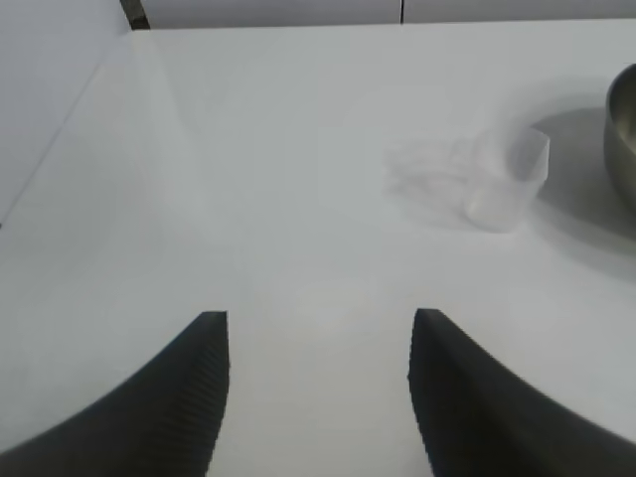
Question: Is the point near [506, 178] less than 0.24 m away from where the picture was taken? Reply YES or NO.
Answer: NO

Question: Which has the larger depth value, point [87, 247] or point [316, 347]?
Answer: point [87, 247]

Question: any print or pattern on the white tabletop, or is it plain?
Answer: It looks plain white, with no print or pattern visible.

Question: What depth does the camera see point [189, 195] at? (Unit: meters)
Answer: approximately 0.524 m

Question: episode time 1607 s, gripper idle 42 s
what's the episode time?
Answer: The episode time is 1607 s.

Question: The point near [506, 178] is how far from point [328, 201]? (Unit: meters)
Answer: approximately 0.176 m

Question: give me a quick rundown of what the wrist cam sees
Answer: It's looking at a mostly bare white surface, with two dark gripper fingers poking in from the bottom. Toward the upper right there's a small pale, translucent-looking item, and a dark rounded object is cut off by the right edge.

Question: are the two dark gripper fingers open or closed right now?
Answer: They're open, with a wide gap between them.

